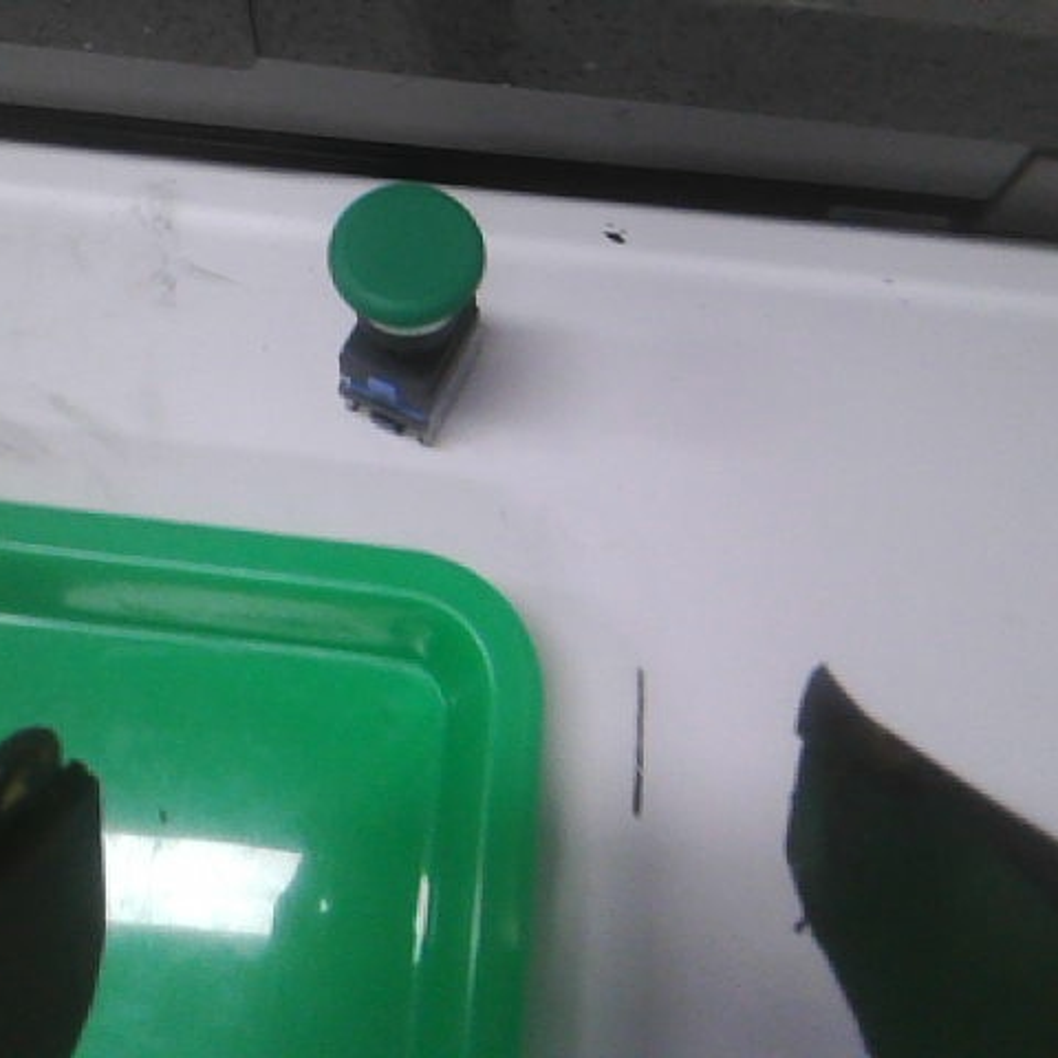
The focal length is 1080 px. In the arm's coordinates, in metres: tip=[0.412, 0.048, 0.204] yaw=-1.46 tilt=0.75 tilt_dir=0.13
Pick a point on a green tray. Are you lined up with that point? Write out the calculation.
Green tray: pixel (503, 660)
Going straight down, the gripper lands at: (453, 884)
Gap right in the picture ≈ 0.014 m
Gap up in the picture ≈ 0.053 m
Picture right, in the arm's axes = (cos(yaw), sin(yaw)) = (cos(-1.46), sin(-1.46)) = (0.111, -0.994)
Picture up, in the arm's axes = (-sin(yaw), cos(yaw)) = (0.994, 0.111)
Move = gap right * picture right + gap up * picture up = 0.014 * (0.111, -0.994) + 0.053 * (0.994, 0.111) = (0.054, -0.008) m
New position = tip + move = (0.412, 0.048) + (0.054, -0.008) = (0.466, 0.040) m
Length of the move = sqrt(0.054^2 + (-0.008)^2) = 0.055 m
Lined up (within 0.02 m)? 0.055 >= 0.02, so no
